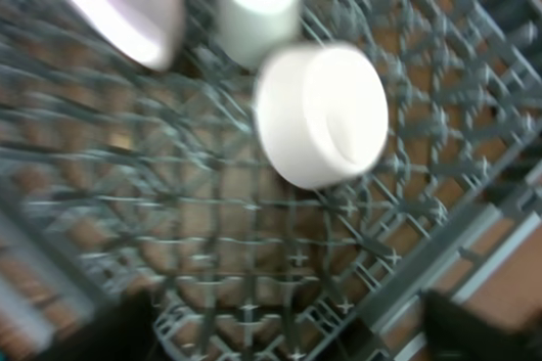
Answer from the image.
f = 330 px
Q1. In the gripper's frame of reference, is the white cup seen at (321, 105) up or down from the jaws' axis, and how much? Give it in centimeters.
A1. The up/down move of the end effector in its own frame that lines it up with the white cup seen at (321, 105) is 2.3 cm up.

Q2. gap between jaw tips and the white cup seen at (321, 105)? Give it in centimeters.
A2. The distance from the fingertips to the white cup seen at (321, 105) is 16.6 cm.

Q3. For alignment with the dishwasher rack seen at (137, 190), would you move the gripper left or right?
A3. To grasp the dishwasher rack seen at (137, 190), the jaws have to slide left.

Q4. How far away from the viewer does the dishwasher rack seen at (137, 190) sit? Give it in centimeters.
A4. Along the camera's viewing axis, the dishwasher rack seen at (137, 190) is 31.8 cm out.

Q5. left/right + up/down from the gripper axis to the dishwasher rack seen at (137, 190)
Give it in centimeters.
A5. To center the dishwasher rack seen at (137, 190) on the tool axis, the gripper moves 14.6 cm left and 6.8 cm down.

